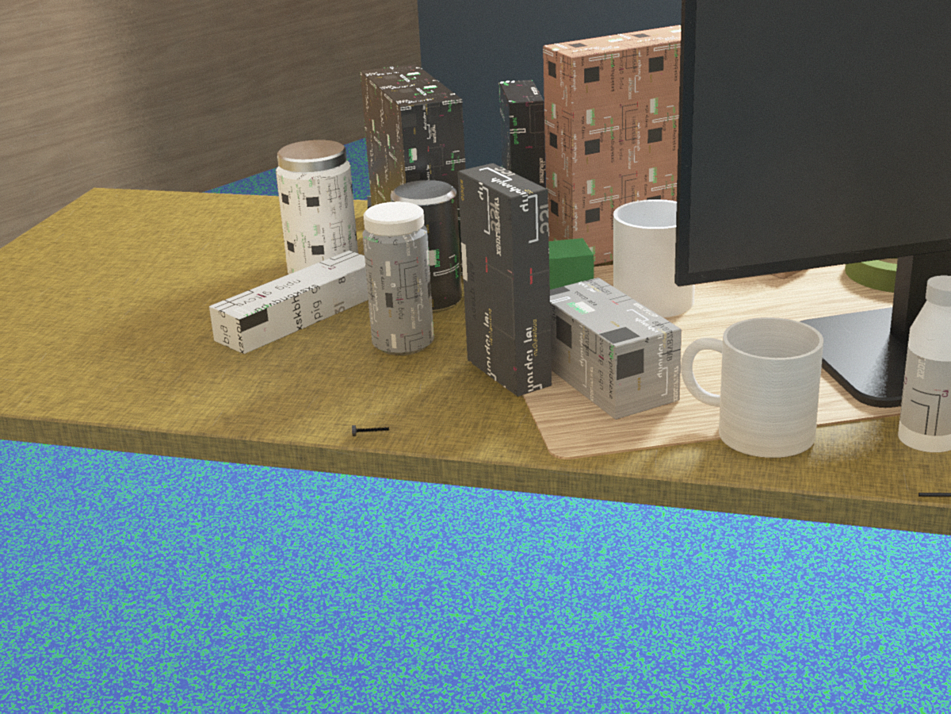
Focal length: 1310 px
The jar located at <398, 278> sits 1.2 meters from the camera.
Between the point at <629, 393> and the point at <419, 551>, the one more in the foreground is the point at <629, 393>.
From the viewpoint of this photo, the box located at <613, 348> is 1.1 meters away.
The picture puts the point at <479, 159> at a depth of 2.9 meters.
